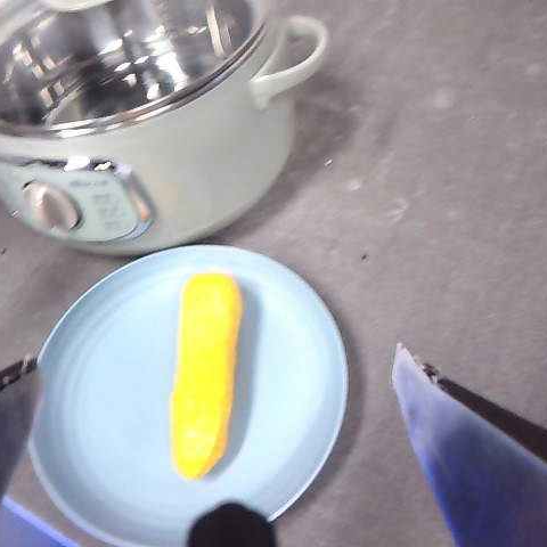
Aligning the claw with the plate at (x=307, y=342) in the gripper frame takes 2.2 inches right and 3.6 inches down.
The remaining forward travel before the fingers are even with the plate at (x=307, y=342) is 7.1 inches.
